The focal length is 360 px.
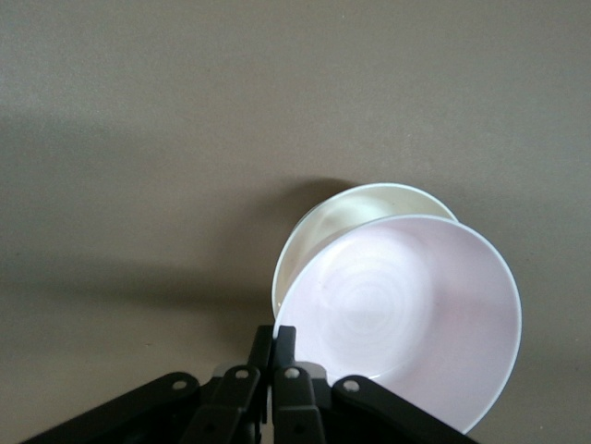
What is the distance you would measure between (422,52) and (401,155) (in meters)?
0.063

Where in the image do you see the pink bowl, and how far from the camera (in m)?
(399, 319), 0.213 m

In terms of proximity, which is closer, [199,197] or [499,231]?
[199,197]

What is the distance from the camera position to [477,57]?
224 mm

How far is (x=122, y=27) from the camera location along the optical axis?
189mm

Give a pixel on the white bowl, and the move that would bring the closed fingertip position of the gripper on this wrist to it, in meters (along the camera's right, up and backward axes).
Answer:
[343, 219], offset (0.039, 0.066, -0.059)

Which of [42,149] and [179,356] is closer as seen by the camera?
[42,149]

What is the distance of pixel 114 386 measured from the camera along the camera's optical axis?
228mm

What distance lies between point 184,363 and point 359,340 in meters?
0.114

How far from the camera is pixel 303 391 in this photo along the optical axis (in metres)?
0.111

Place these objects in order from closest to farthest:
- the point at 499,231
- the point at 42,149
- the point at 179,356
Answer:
the point at 42,149 → the point at 179,356 → the point at 499,231

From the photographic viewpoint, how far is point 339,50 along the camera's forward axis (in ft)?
0.684

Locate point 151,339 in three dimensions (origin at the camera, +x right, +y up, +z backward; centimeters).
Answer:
(-9.3, -7.2, -22.5)

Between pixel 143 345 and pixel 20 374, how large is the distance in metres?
0.074

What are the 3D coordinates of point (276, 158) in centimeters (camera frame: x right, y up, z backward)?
(-1.3, 4.0, -21.5)

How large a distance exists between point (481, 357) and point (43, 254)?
0.816 ft

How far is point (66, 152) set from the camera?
196mm

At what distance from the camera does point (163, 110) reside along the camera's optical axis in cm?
20.0

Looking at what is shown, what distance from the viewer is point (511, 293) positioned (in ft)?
0.572
